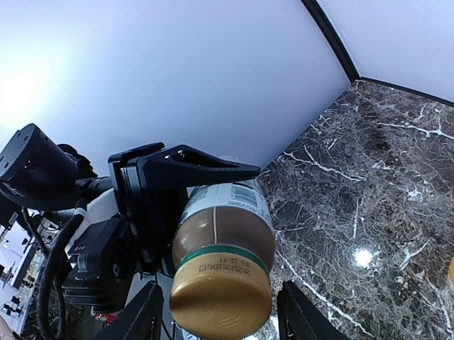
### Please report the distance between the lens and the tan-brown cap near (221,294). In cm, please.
about 7.6 cm

